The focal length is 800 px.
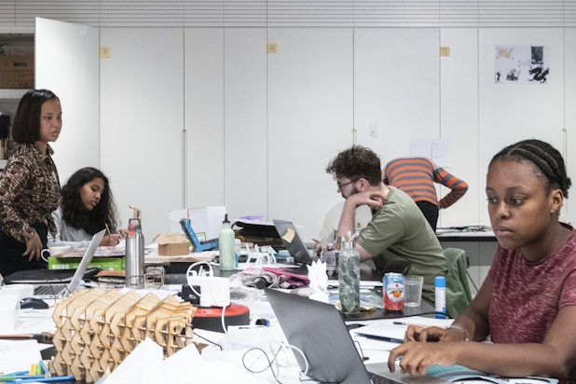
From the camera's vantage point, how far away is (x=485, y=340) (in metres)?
2.79

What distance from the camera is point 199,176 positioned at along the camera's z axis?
7.19 metres

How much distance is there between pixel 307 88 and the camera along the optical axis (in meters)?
7.18

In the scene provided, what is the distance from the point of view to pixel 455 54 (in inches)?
285

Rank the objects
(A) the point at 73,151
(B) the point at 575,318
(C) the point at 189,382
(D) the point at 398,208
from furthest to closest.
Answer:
(A) the point at 73,151 > (D) the point at 398,208 > (B) the point at 575,318 > (C) the point at 189,382

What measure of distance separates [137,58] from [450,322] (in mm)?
4836

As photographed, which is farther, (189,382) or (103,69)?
(103,69)

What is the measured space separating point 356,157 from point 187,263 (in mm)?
1092

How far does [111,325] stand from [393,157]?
5326 mm

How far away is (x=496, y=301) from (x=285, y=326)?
72 cm

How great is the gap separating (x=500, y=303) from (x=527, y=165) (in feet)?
1.62

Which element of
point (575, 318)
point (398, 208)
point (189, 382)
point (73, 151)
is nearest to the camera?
point (189, 382)

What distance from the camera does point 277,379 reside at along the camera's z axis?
2197mm

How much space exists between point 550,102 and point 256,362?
5.69 meters

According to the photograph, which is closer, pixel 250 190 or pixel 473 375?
pixel 473 375

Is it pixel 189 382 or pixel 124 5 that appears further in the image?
pixel 124 5

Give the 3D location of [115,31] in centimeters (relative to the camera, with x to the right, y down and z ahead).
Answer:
(-156, -145, 704)

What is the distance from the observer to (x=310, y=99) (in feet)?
23.6

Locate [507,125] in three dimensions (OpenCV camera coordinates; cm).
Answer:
(200, -62, 731)

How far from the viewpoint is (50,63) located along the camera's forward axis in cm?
641

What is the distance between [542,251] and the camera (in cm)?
239

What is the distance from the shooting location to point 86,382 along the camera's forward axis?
2187 mm

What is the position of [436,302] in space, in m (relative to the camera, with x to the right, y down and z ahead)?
(0.58, 0.43, 3.23)
